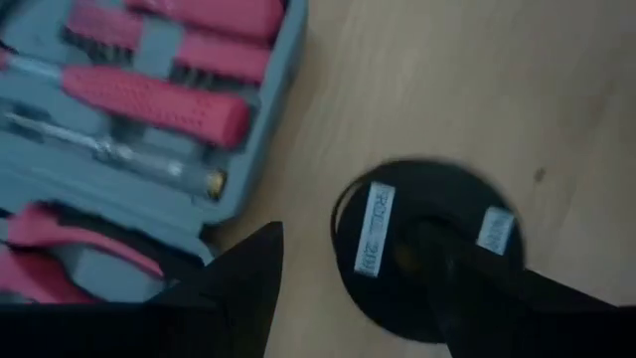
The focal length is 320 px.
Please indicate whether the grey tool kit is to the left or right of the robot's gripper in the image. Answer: left
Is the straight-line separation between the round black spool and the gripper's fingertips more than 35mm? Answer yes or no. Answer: yes
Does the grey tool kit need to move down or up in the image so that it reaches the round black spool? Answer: down
